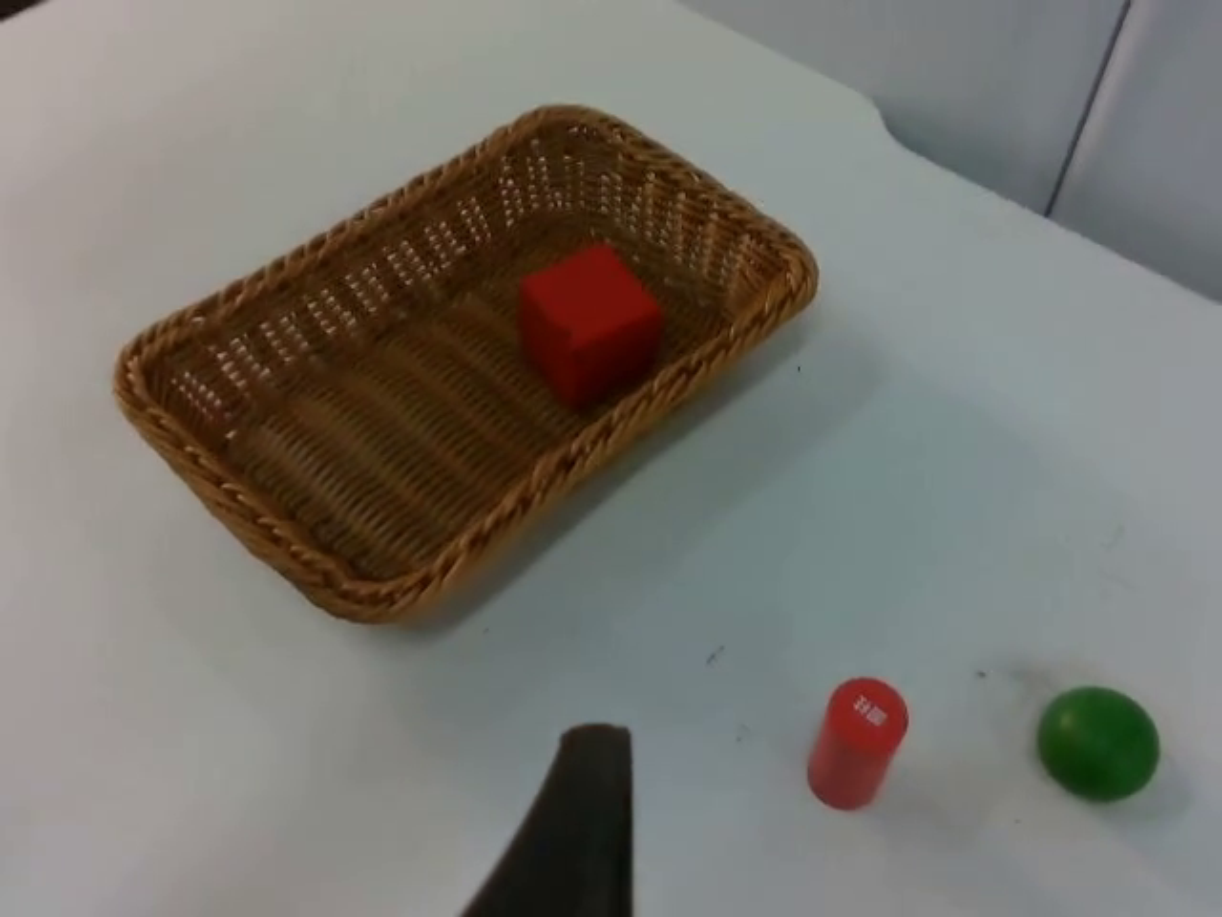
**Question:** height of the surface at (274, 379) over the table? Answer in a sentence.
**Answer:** Its height is 0.024 metres.

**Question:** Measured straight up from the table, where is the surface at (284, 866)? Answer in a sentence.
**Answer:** It's 0.000 metres up.

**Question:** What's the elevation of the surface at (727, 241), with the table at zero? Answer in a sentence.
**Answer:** It's 0.048 metres up.

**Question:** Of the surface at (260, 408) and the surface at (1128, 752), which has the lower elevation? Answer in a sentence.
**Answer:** It's the surface at (260, 408).

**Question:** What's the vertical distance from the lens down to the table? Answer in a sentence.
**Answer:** It's 0.439 metres up.

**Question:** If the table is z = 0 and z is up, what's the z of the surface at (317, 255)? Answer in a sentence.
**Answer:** Its height is 0.068 metres.

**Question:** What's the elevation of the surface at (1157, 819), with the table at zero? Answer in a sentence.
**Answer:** It's 0.000 metres up.

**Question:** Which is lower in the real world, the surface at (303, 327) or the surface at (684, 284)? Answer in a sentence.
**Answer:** The surface at (684, 284) is lower.

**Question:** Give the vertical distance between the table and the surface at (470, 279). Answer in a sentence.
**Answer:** Its height is 0.016 metres.

